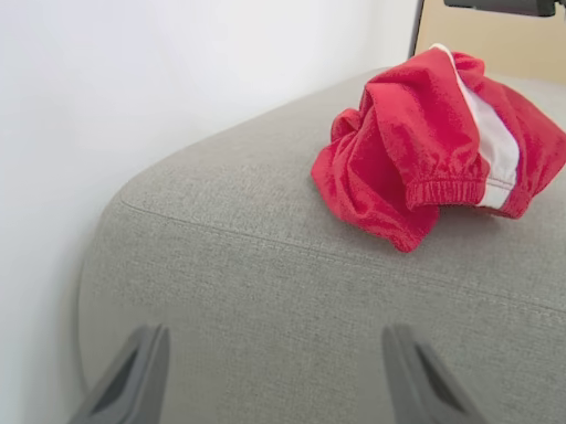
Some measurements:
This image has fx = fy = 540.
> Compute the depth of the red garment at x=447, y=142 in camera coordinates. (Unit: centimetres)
Roughly 33.6 cm.
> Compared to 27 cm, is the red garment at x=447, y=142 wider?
no
